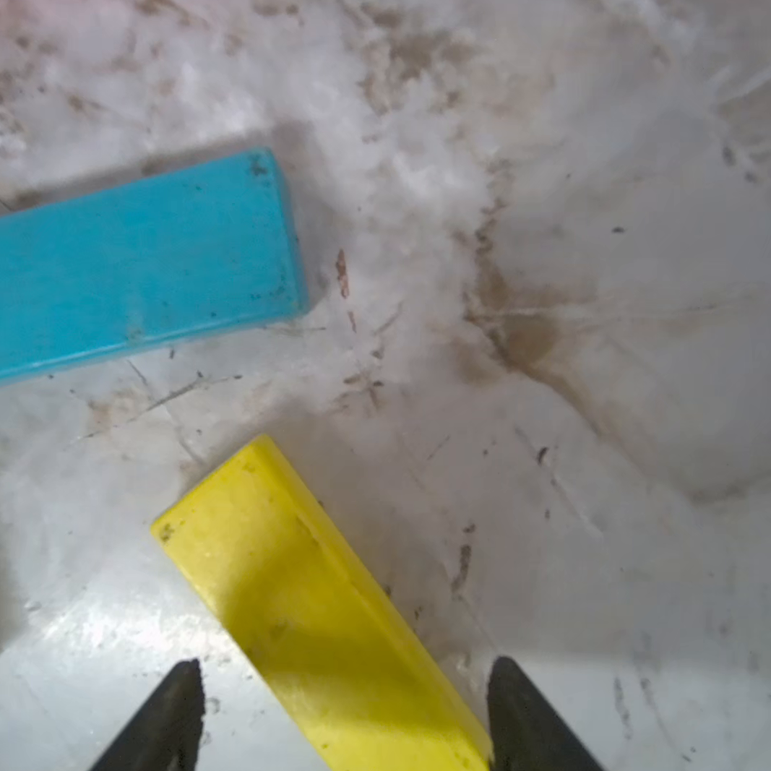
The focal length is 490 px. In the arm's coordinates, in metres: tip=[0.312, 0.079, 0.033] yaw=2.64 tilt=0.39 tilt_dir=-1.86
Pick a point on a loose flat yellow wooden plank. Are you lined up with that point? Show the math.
Loose flat yellow wooden plank: pixel (317, 625)
Going straight down, the gripper lands at: (352, 670)
Offset right in the image ≈ -0.008 m
Offset up in the image ≈ 0.008 m
Image right, in the arm's axes = (cos(yaw), sin(yaw)) = (cos(2.64), sin(2.64)) = (-0.877, 0.481)
Image up, in the arm's axes = (-sin(yaw), cos(yaw)) = (-0.481, -0.877)
Move = offset right × image right + offset up × image up = -0.008 × (-0.877, 0.481) + 0.008 × (-0.481, -0.877) = (0.003, -0.011) m
New position = tip + move = (0.312, 0.079) + (0.003, -0.011) = (0.315, 0.068) m
Length of the move = √(0.003² + (-0.011)²) = 0.011 m
Lined up (within 0.02 m)? 0.011 < 0.02, so yes
